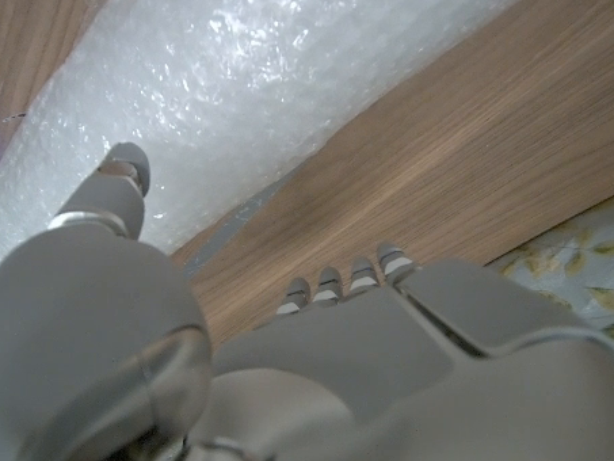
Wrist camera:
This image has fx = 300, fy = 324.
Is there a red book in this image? No
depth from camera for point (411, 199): 33.0 centimetres
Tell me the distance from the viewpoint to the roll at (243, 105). 12.9 centimetres
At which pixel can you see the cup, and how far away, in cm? Not visible
